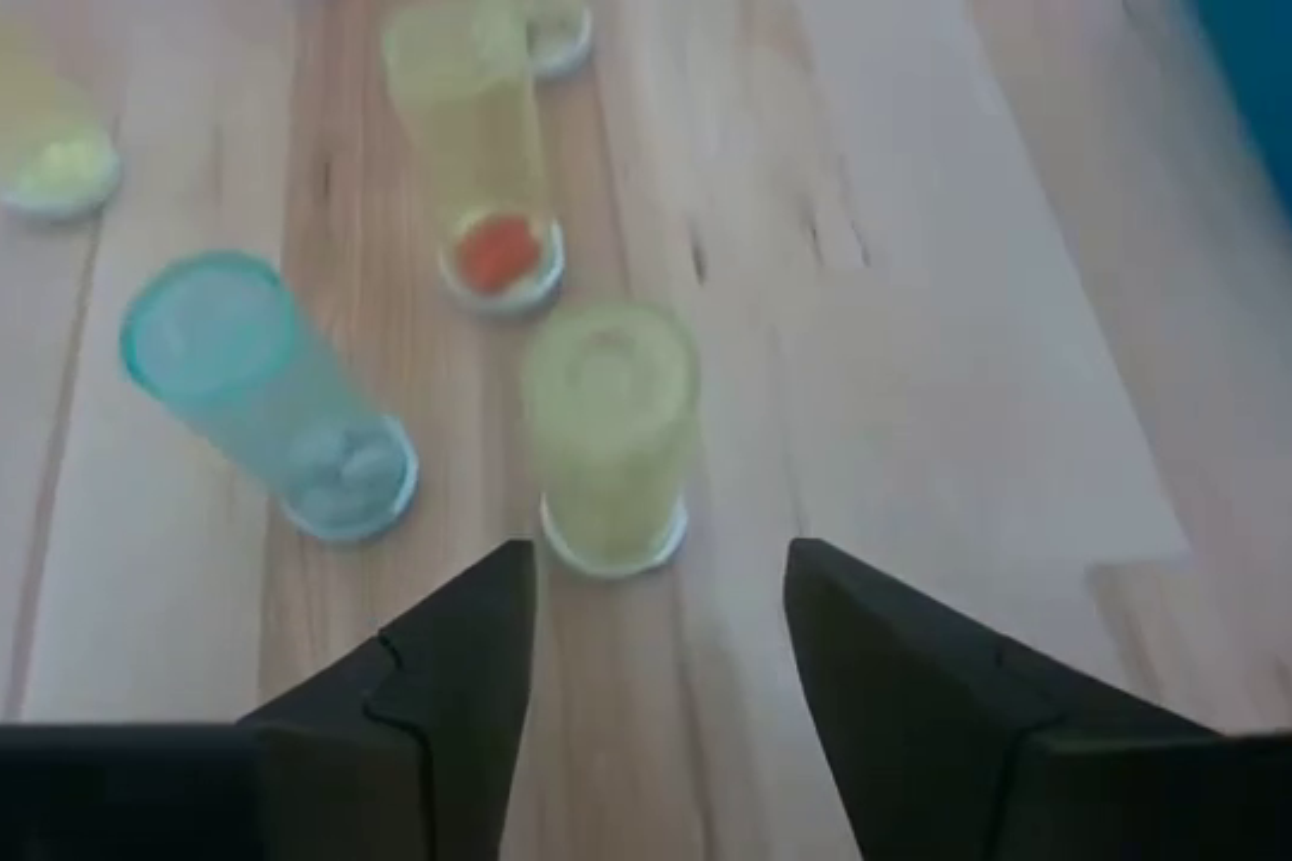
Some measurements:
Query: Report the point-to-point distance between the pale yellow bottle at [611, 436] and the green bottle at [269, 398].
Result: ~0.045 meters.
Query: Would a 0.04 meters slot accommodate the green bottle at [269, 398] widthwise? (Y/N)
Result: Y.
Query: depth of the green bottle at [269, 398]
Result: ~0.102 meters.
Query: How far back from the lens is the pale yellow bottle at [611, 436]?
Result: ~0.095 meters.
